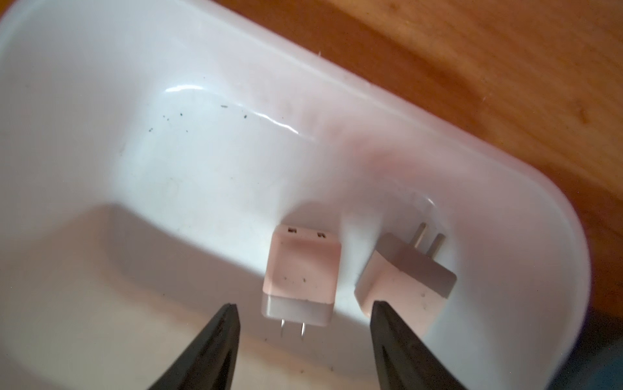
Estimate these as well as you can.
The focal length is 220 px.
Where along the depth axis is the point at (347,223), counting from the camera?
=> around 145 mm
Please tell me the depth of the white bin at (169,101) as seen from the camera.
=> around 137 mm
Give the depth of the pink plug at (300,280) relative to the camera.
=> around 120 mm
What's the distance from my viewpoint to the point at (232,189)?
=> around 142 mm
